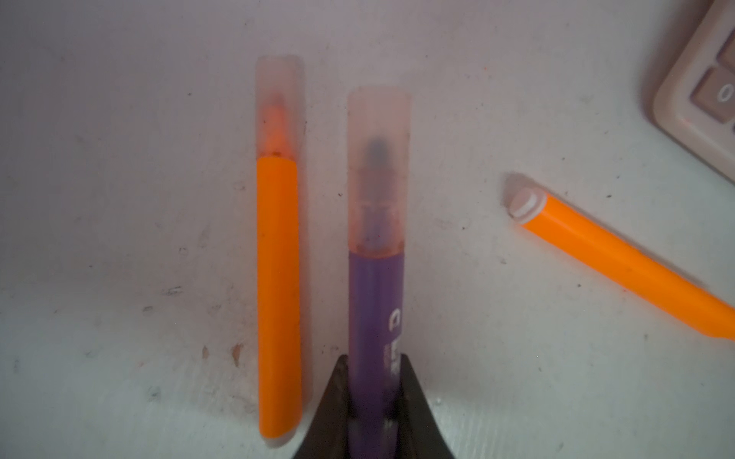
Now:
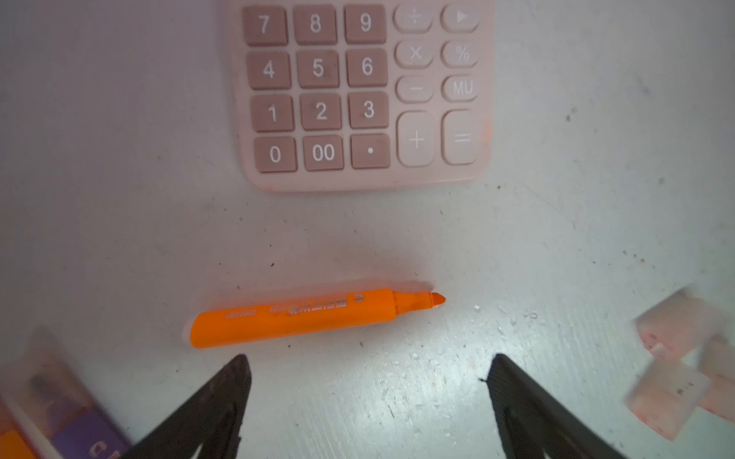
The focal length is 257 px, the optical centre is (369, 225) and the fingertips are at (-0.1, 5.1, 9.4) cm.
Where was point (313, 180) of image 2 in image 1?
[723, 145]
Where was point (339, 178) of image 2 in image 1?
out of view
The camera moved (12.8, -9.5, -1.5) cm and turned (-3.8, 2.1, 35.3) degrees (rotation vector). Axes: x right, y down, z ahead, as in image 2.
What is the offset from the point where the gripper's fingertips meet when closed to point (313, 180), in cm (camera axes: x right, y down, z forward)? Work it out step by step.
In image 1: (723, 145)
Lens distortion: small
Corrected for the turn = (723, 145) rotated by (3.8, -2.1, -35.3) degrees = (599, -60)
Shift in x = 599 − 313 = 286 px
Pixels from centre = 599 − 369 = 230 px
Depth = (focal length × move right − pixels from centre × move ahead) ÷ shift = (257 × 12.8 − 230 × (-1.5)) ÷ 286 = (3289.6 − (-345)) ÷ 286 = 3634.6 ÷ 286 = 12.7 cm
Right of the camera = (x − centre x) × depth ÷ focal length = (313 − 369) × 12.7 ÷ 257 = -2.8 cm
Down from the camera = (y − centre y) × depth ÷ focal length = (180 − 225) × 12.7 ÷ 257 = -2.2 cm
From the fingertips = (right, down, depth) − fingertips = (-2.8, -2.2, 12.7) − (-0.1, 5.1, 9.4) = (-2.7, -7.3, 3.3) cm
Between the fingers? no
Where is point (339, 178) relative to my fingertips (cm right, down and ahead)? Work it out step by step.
In image 1: out of view, so can't triangulate
Depth by eye ≈ 12.2 cm
Right of the camera = (x − centre x) × depth ÷ focal length = (339 − 369) × 12.2 ÷ 257 = -1.4 cm
Down from the camera = (y − centre y) × depth ÷ focal length = (178 − 225) × 12.2 ÷ 257 = -2.2 cm
From the fingertips = (right, down, depth) − fingertips = (-1.4, -2.2, 12.2) − (-0.1, 5.1, 9.4) = (-1.3, -7.3, 2.8) cm
Between the fingers? no
